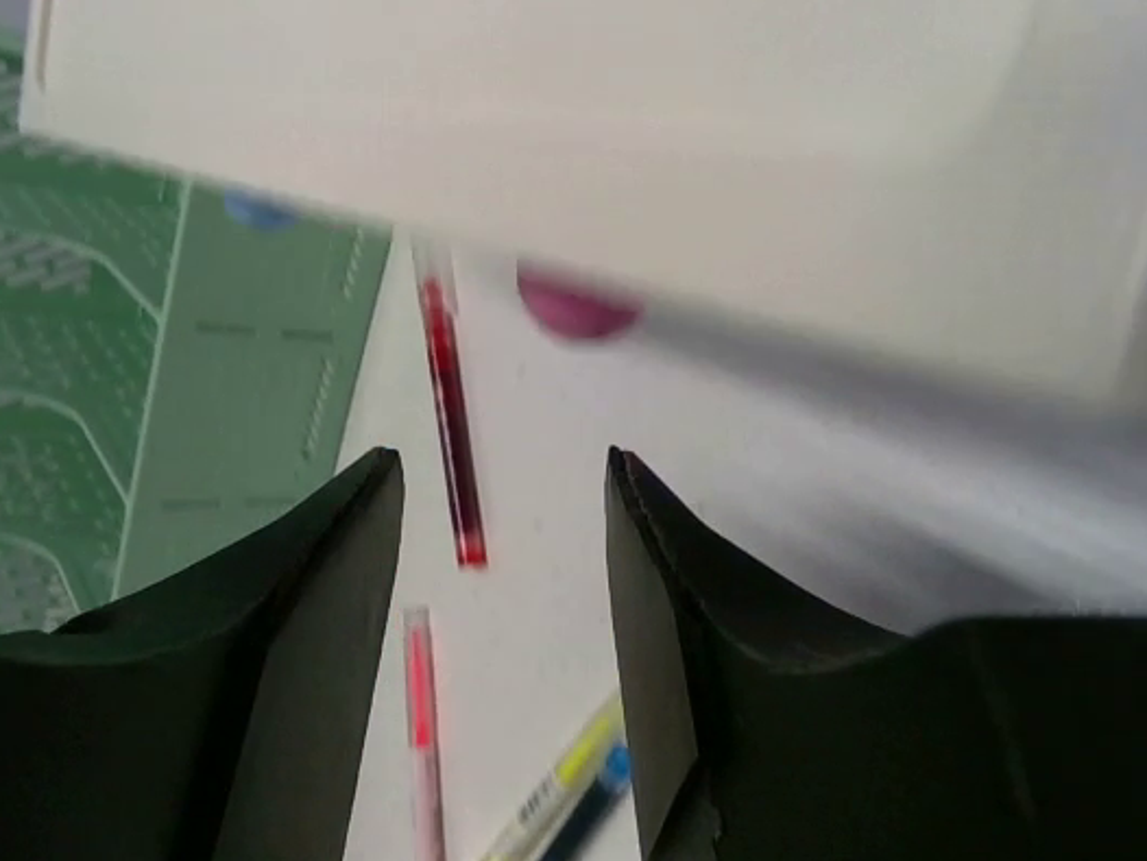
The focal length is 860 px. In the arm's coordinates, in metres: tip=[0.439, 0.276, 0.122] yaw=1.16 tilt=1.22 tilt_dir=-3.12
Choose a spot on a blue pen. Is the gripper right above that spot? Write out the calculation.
Blue pen: pixel (609, 787)
Going straight down, the gripper lands at: (817, 479)
Offset right in the image ≈ -0.074 m
Offset up in the image ≈ -0.093 m
Image right, in the arm's axes = (cos(yaw), sin(yaw)) = (cos(1.16), sin(1.16)) = (0.399, 0.917)
Image up, in the arm's axes = (-sin(yaw), cos(yaw)) = (-0.917, 0.399)
Move = offset right * image right + offset up * image up = -0.074 * (0.399, 0.917) + (-0.093) * (-0.917, 0.399) = (0.056, -0.105) m
Target = tip + move = (0.439, 0.276) + (0.056, -0.105) = (0.495, 0.171) m
Distance to move = sqrt(0.056^2 + (-0.105)^2) = 0.119 m
Lined up (within 0.02 m)? 0.119 >= 0.02, so no
